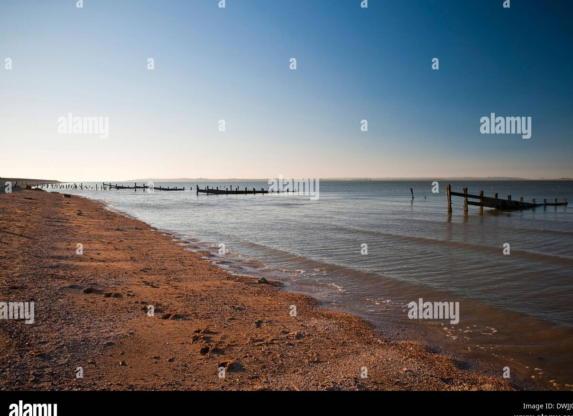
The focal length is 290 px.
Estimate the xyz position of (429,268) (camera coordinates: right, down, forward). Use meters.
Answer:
(6.18, 2.62, 12.41)

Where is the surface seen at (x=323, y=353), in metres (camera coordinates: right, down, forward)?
(0.69, 2.73, 5.45)

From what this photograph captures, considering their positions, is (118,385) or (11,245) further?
(11,245)

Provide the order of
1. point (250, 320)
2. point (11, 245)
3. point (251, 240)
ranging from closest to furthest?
point (250, 320)
point (11, 245)
point (251, 240)

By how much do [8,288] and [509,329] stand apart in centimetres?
1220

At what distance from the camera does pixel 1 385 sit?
3.80 m

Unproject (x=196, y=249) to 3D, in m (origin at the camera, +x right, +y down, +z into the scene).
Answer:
(-4.82, 2.25, 15.82)

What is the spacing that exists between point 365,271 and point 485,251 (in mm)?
8242

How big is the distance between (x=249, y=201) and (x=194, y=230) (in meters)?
38.3

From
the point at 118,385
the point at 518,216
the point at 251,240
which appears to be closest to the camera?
the point at 118,385

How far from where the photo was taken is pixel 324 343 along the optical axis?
19.3 feet

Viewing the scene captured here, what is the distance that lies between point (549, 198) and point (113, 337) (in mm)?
84595

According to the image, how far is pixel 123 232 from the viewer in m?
19.0

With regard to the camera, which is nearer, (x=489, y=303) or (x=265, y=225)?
(x=489, y=303)

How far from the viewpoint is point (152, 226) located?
24.2 meters

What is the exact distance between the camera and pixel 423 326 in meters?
7.21

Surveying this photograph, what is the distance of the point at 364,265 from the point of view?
12891 millimetres

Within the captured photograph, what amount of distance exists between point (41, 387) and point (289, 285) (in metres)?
7.34

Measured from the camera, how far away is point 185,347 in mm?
5333

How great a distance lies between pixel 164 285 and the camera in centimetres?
919

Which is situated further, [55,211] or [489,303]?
[55,211]

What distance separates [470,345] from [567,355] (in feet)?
5.77

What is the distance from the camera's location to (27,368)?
4221mm
